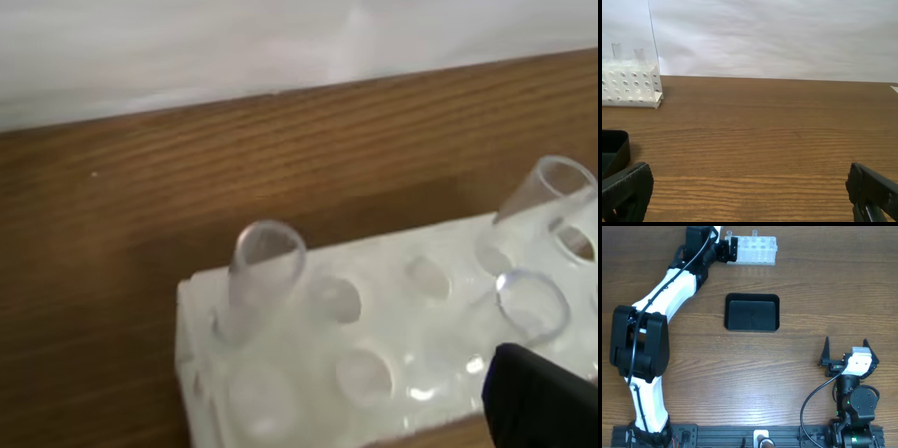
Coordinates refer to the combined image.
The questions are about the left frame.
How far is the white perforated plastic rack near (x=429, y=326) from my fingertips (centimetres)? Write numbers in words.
Nine centimetres.
